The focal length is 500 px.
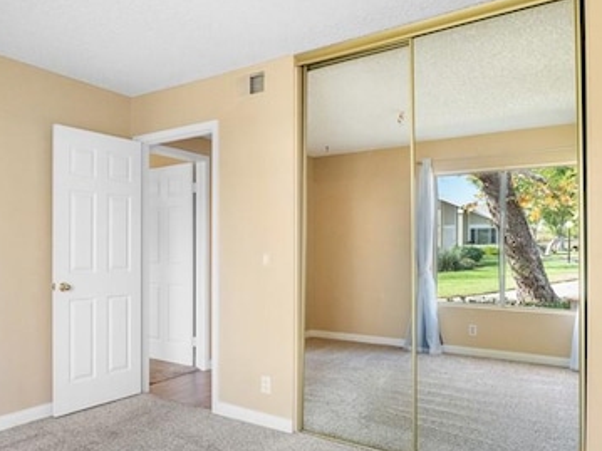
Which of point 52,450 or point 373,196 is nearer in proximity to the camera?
point 52,450

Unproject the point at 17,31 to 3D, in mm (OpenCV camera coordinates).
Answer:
(-1745, -1200, 2889)

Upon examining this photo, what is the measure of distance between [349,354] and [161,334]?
93.1 inches

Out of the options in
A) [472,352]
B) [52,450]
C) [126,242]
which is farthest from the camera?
[126,242]

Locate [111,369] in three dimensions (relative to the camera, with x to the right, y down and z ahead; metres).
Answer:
(-1.55, 1.18, 3.84)

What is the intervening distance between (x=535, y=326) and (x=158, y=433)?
8.05ft

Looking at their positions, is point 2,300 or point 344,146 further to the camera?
point 344,146

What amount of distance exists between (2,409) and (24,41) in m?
2.50

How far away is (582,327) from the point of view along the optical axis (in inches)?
108

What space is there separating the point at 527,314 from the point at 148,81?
124 inches

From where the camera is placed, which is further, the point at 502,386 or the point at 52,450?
the point at 502,386

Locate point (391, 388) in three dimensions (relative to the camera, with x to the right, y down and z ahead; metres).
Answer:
(0.65, 1.22, 3.84)

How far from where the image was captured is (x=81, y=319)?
3.63 meters

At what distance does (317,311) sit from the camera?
3712 millimetres

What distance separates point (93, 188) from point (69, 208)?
27 centimetres

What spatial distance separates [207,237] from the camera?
4883 mm

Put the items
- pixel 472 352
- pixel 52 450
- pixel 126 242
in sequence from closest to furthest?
pixel 52 450 → pixel 472 352 → pixel 126 242

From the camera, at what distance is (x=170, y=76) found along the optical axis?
3834 millimetres

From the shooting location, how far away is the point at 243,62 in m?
3.65

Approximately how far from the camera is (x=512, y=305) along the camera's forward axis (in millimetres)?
3223

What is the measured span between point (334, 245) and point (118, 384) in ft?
6.87

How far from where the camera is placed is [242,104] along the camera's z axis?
3736 millimetres

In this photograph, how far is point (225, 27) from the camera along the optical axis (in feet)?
10.00
